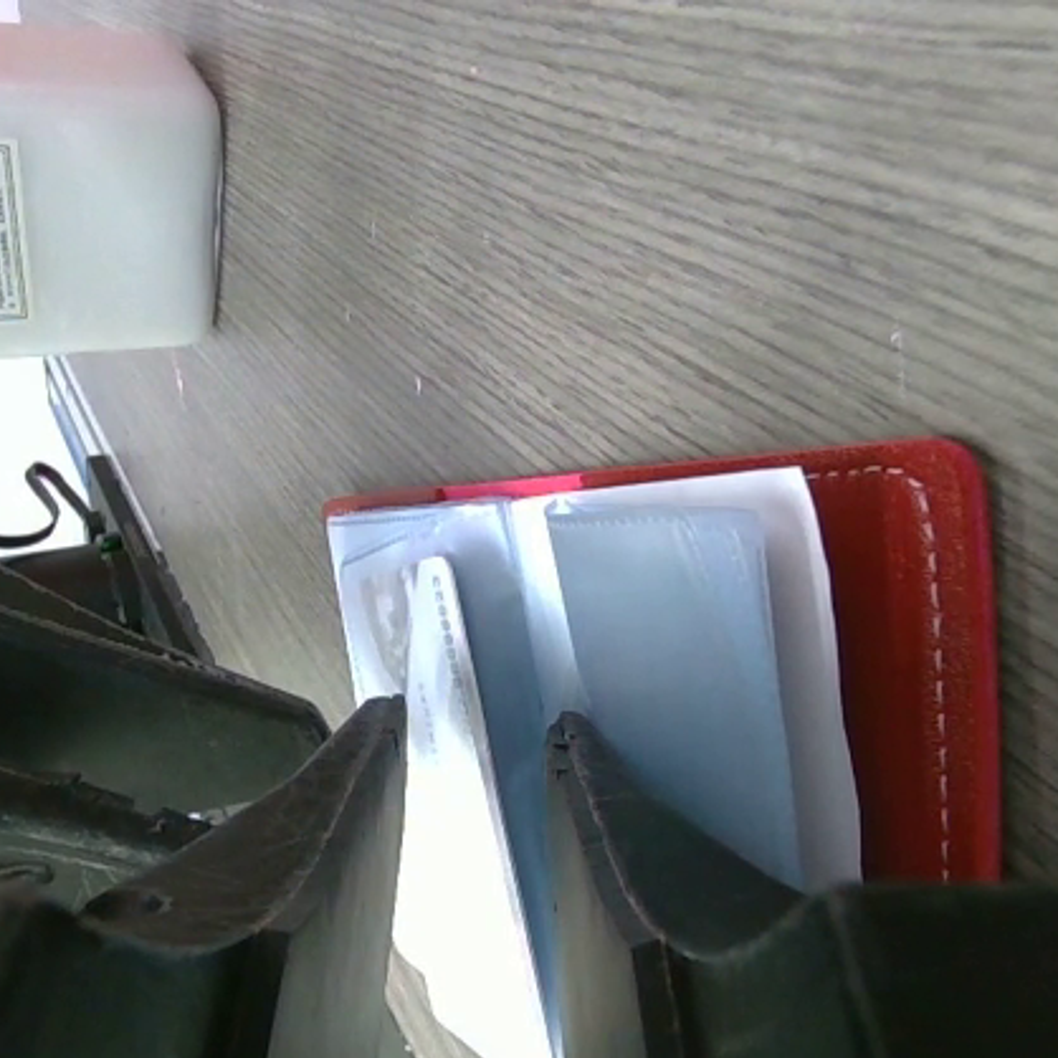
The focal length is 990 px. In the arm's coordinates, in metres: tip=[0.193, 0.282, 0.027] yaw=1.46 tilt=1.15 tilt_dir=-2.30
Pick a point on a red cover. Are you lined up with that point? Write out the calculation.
Red cover: at (899, 504)
Spot straight below the gripper: (485, 722)
Gap right in the picture ≈ 0.060 m
Gap up in the picture ≈ 0.045 m
Picture right, in the arm's axes = (cos(yaw), sin(yaw)) = (cos(1.46), sin(1.46)) = (0.111, 0.994)
Picture up, in the arm's axes = (-sin(yaw), cos(yaw)) = (-0.994, 0.111)
Move = gap right × picture right + gap up × picture up = 0.060 × (0.111, 0.994) + 0.045 × (-0.994, 0.111) = (-0.038, 0.065) m
Target = tip + move = (0.193, 0.282) + (-0.038, 0.065) = (0.155, 0.347) m
Length of the move = √((-0.038)² + 0.065²) = 0.075 m
Lined up (within 0.02 m)? 0.075 ≥ 0.02, so no
